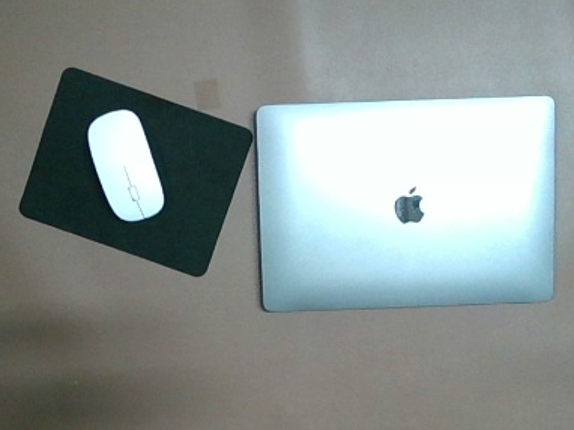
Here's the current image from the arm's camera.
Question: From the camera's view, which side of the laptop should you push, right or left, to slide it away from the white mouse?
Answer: left

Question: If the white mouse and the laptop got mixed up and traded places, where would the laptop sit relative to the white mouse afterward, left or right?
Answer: left

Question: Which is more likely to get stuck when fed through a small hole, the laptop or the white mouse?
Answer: the laptop

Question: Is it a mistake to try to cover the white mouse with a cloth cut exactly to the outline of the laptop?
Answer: no

